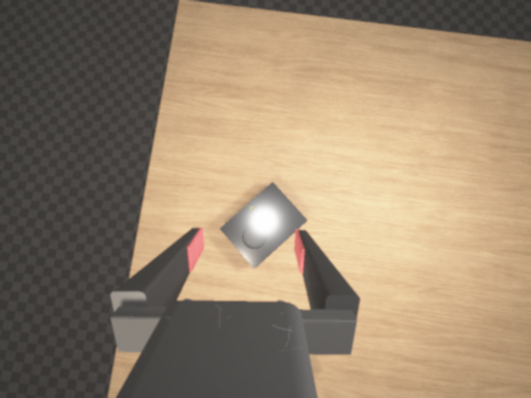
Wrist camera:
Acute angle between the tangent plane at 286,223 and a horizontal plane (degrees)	0
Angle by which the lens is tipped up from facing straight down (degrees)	5
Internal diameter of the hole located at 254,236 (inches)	2.0
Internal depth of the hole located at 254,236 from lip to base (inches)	0.5
